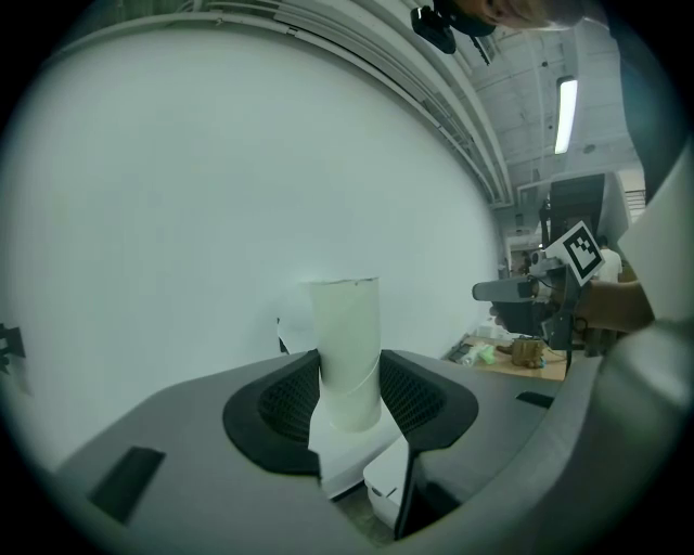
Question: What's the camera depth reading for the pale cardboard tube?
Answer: 0.092 metres

